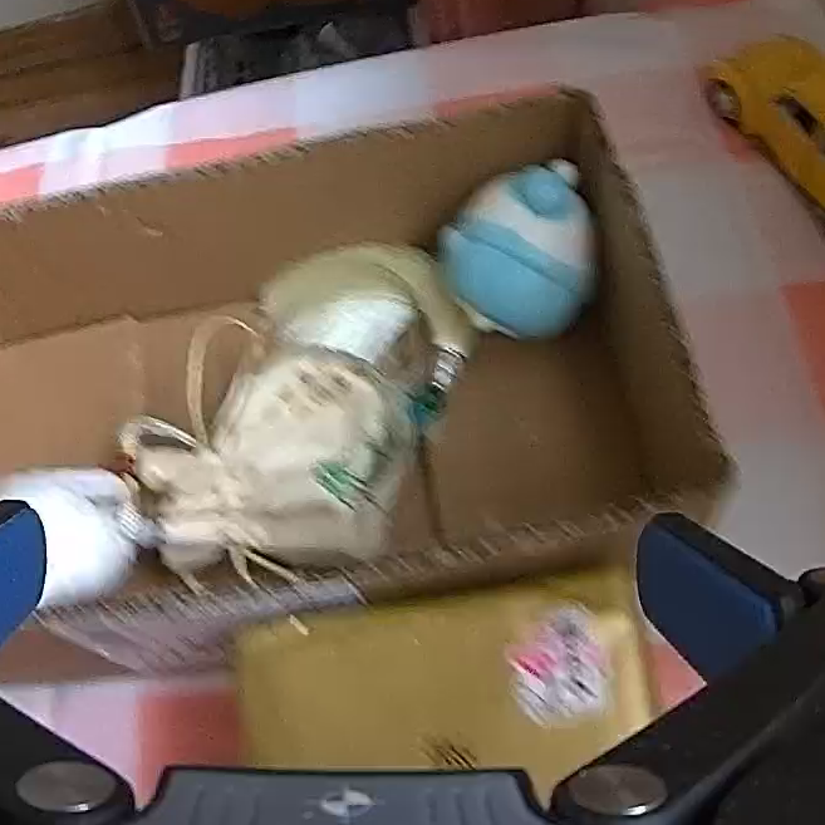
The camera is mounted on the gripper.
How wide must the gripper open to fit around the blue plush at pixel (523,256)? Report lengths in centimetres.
4.6 cm, roughly.

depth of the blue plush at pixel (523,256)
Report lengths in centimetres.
The blue plush at pixel (523,256) sits about 26.6 cm away.

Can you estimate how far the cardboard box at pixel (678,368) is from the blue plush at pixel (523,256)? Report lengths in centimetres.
Looks like 6.2 cm.

